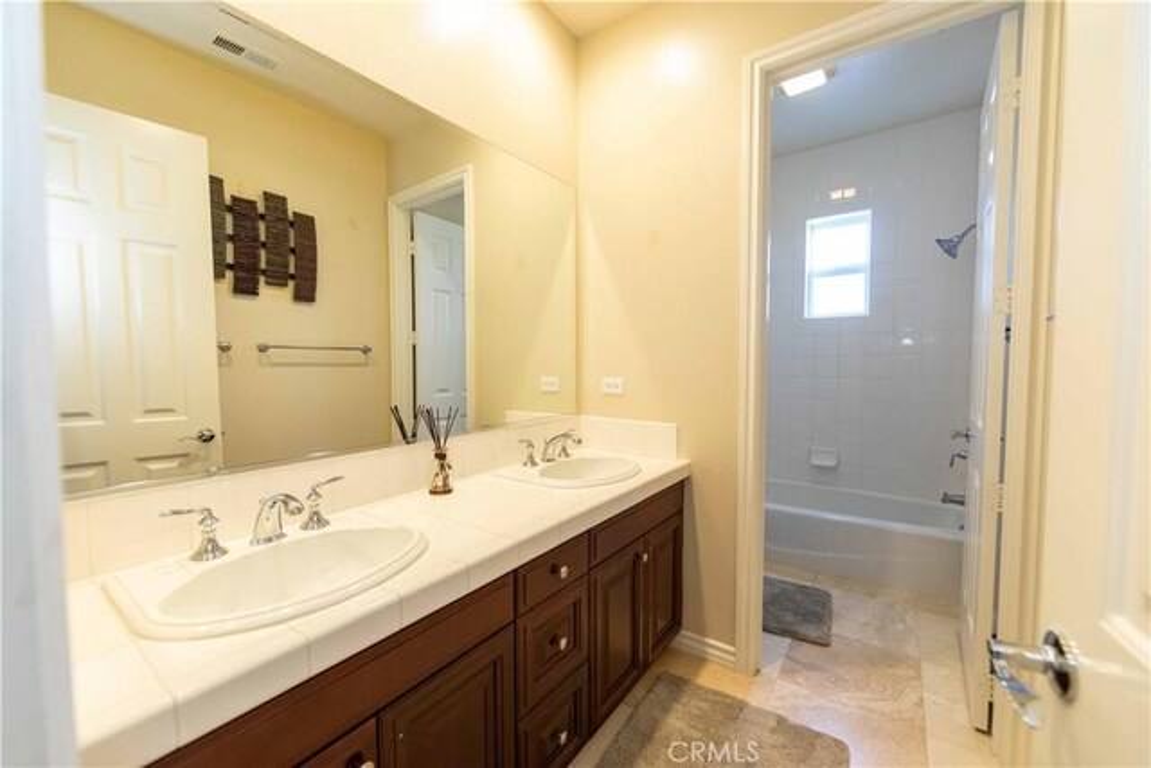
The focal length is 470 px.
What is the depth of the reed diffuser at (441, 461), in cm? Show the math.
Edge pixels: (439, 409), (435, 495)
True span ≈ 29.6 cm
Span in the image = √((439 − 435)² + (495 − 409)²) = 86 px
Distance from the camera = focal length × true span / span in the image = 470 × 29.6 / 86 = 161.8 cm
